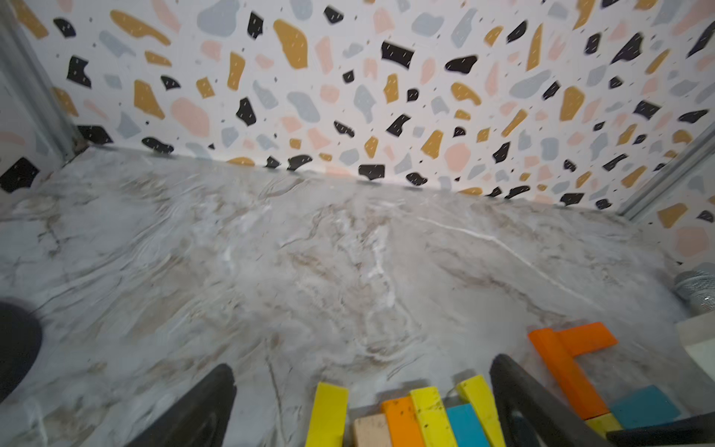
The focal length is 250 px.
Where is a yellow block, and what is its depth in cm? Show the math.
Location: (326, 429)
Edges: (311, 414), (345, 421)
Size in pixels = sqrt((345 - 311)^2 + (421 - 414)^2) = 35 px
True size ≈ 3.0 cm
Distance from the camera = focal length * true size / size in pixels = 250 * 3.0 / 35 = 21.4 cm
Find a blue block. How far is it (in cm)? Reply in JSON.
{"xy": [465, 424], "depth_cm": 23.2}
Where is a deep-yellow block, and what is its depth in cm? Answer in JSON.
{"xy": [475, 392], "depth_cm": 25.3}
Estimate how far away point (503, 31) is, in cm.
38.1
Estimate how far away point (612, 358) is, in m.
0.330
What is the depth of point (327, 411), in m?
0.219
